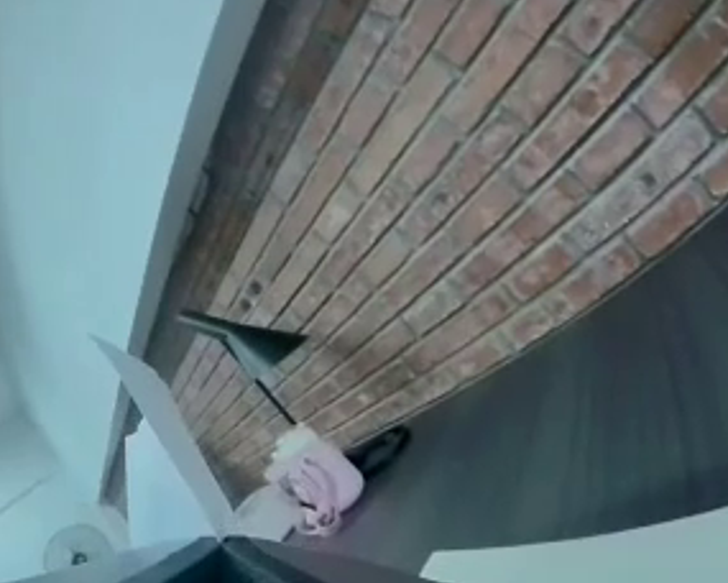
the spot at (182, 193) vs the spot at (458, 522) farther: the spot at (182, 193)
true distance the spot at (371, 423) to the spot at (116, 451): 205 cm
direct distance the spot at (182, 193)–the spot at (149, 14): 35 cm
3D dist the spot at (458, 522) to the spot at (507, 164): 46 cm
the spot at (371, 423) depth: 87 cm
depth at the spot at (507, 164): 56 cm
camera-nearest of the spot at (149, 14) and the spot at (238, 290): the spot at (149, 14)
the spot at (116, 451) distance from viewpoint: 198 cm
